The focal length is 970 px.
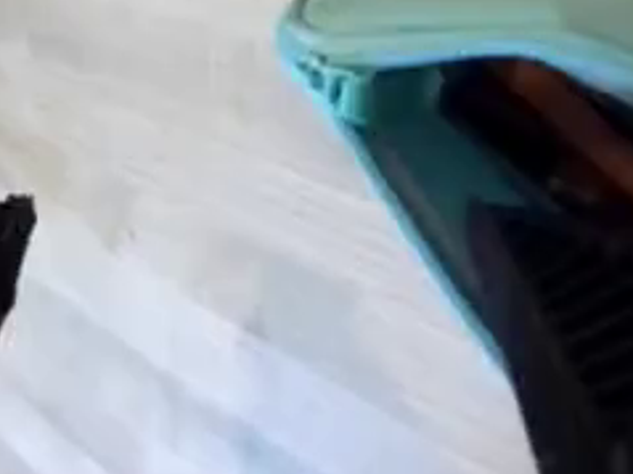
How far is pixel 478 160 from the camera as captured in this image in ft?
0.846

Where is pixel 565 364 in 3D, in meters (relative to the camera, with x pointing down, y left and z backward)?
(0.017, -0.034, -0.141)

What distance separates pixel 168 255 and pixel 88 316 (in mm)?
97

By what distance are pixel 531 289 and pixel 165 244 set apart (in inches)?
13.75

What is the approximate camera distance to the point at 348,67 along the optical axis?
0.238 m

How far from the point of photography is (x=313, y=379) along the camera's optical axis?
0.424m

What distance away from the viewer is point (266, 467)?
0.462 m

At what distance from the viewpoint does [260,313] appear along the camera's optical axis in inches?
17.40

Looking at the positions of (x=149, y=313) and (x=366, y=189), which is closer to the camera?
(x=366, y=189)

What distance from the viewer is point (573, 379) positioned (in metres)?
0.137

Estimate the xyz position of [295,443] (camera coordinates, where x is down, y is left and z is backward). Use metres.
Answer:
(0.090, 0.010, -0.442)

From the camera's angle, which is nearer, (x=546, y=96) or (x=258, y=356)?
(x=546, y=96)

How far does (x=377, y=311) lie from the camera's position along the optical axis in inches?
15.26

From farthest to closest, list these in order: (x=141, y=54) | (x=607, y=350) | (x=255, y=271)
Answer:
(x=141, y=54), (x=255, y=271), (x=607, y=350)

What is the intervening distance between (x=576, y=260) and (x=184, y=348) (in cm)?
35.3

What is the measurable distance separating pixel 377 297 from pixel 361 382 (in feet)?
0.129

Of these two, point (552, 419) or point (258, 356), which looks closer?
point (552, 419)

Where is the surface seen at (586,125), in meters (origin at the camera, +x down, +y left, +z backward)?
(-0.030, -0.070, -0.259)

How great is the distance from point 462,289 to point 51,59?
1.257ft

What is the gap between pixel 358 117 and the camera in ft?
0.782

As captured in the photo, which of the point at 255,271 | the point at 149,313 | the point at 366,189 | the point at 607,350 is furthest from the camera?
the point at 149,313

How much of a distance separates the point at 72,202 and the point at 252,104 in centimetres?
18.0

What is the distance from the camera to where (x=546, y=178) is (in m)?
0.269
